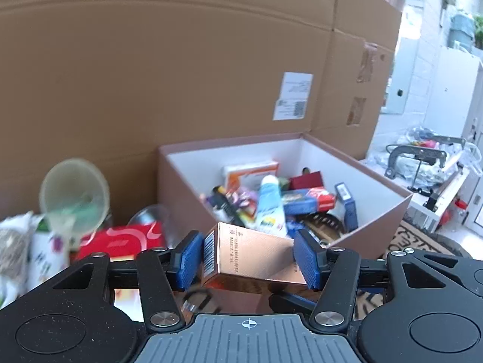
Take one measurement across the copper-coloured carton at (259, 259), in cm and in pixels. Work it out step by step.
True size ≈ 3.2 cm
Edge pixels: (255, 293), (263, 233)
Apparent size = √((263 - 255)² + (293 - 233)²) = 61 px
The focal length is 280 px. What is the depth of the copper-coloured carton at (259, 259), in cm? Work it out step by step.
Distance = focal length × true size / apparent size = 280 × 3.2 / 61 = 14.7 cm
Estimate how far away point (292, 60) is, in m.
0.46
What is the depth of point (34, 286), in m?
0.21
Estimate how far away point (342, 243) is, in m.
0.27
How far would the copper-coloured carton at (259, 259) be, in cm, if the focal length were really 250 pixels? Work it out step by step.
Distance = focal length × true size / apparent size = 250 × 3.2 / 61 = 13.1 cm
